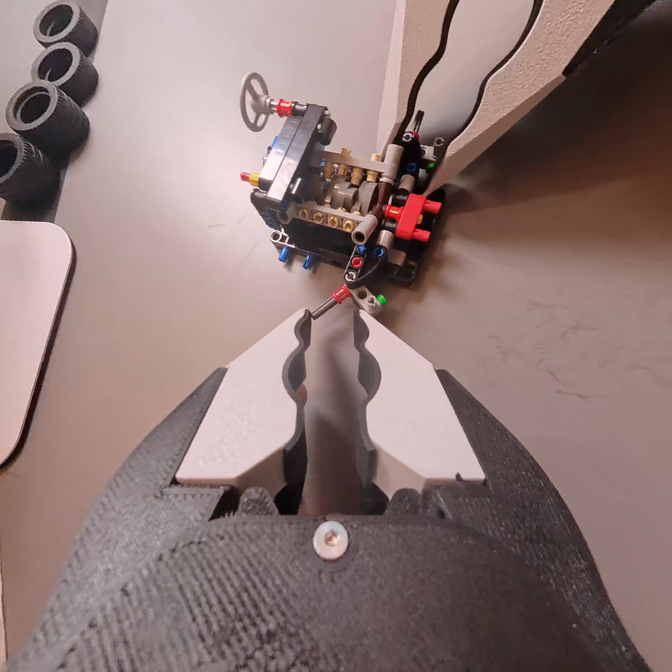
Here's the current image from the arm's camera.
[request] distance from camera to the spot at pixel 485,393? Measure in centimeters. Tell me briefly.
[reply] The spot at pixel 485,393 sits 14.9 centimeters from the camera.
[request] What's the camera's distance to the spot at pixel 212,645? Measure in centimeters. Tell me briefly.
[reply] Along the camera's viewing axis, the spot at pixel 212,645 is 3.8 centimeters out.
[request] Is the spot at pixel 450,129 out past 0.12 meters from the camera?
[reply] yes
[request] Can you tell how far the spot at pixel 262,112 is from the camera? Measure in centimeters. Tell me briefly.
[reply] The spot at pixel 262,112 has a depth from the camera of 14.9 centimeters.
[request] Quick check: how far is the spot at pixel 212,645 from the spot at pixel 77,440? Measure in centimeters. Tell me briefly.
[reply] distance from the spot at pixel 212,645 to the spot at pixel 77,440 is roughly 19.6 centimeters
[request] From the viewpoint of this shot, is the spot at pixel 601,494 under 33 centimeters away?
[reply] yes
